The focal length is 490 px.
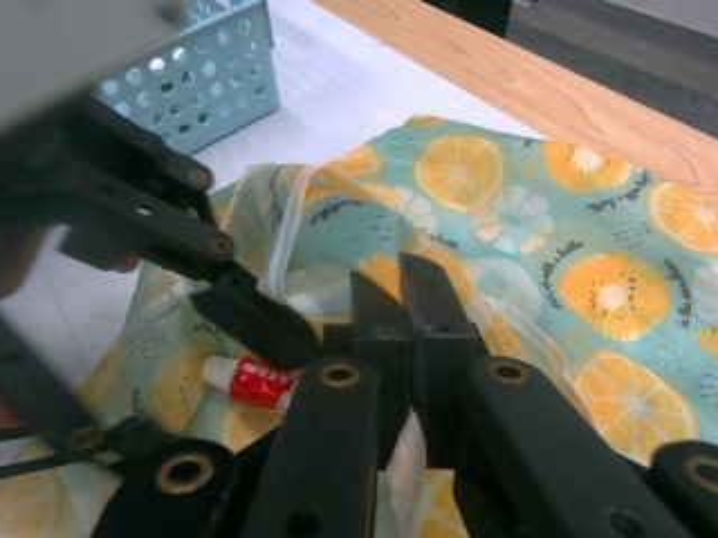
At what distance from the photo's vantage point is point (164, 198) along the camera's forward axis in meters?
0.14

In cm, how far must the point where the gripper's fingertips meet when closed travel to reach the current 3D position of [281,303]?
4.7

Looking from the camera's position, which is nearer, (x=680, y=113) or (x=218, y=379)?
(x=218, y=379)

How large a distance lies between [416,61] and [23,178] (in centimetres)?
36.3

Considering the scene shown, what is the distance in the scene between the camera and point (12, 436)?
0.10 meters

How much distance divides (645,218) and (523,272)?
0.07m

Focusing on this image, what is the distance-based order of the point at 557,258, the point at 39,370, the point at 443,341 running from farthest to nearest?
the point at 557,258 → the point at 39,370 → the point at 443,341

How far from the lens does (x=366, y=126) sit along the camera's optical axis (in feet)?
1.12

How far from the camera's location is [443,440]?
80 mm

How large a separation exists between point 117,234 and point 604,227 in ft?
0.74

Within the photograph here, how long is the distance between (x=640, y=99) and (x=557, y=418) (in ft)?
5.03

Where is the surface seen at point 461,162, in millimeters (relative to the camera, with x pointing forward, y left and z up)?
(285, -59, 62)

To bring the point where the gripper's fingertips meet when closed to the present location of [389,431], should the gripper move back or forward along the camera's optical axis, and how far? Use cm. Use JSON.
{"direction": "back", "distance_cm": 3.3}

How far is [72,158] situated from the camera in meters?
0.12

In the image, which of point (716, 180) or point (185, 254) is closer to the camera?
point (185, 254)

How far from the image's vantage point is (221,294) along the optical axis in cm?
13.5

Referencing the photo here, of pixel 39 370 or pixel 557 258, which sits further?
pixel 557 258

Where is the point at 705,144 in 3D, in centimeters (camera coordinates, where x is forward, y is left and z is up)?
(33.2, -23.4, 8.4)

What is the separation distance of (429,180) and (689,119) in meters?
1.30

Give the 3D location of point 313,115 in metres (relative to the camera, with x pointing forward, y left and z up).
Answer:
(0.353, 0.033, 0.112)

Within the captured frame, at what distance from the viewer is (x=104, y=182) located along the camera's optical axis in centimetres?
12.7

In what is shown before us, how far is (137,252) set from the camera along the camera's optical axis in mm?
130

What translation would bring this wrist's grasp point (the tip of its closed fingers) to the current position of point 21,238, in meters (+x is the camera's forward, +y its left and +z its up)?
(0.017, 0.098, 0.015)

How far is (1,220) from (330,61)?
1.057 ft

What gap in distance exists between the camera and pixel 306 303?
14.9cm

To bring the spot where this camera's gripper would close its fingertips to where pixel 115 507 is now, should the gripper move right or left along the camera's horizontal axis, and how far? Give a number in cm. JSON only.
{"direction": "left", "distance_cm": 3.2}

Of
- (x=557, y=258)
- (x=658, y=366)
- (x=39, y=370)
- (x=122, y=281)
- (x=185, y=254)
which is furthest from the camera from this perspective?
(x=122, y=281)
